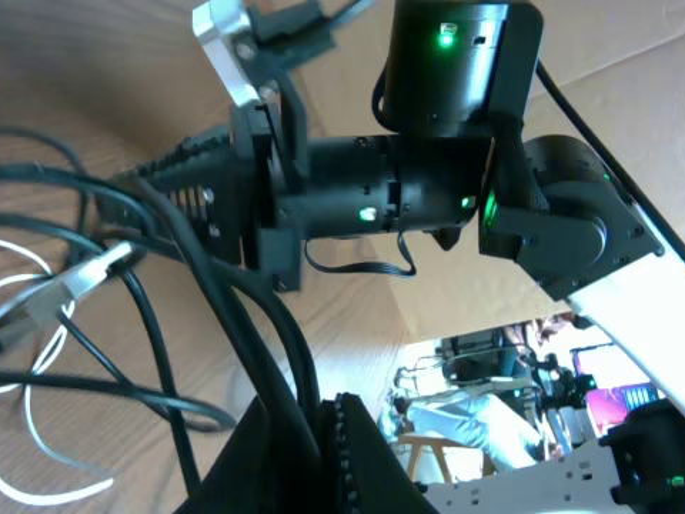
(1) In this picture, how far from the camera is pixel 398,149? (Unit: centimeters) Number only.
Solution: 24.6
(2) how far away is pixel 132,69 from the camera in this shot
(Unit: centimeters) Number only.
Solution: 50.7
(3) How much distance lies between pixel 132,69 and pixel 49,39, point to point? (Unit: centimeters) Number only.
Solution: 9.7
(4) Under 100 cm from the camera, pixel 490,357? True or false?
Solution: False.
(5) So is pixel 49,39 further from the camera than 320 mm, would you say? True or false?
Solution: True.
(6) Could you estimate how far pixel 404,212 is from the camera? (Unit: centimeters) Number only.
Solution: 25.3
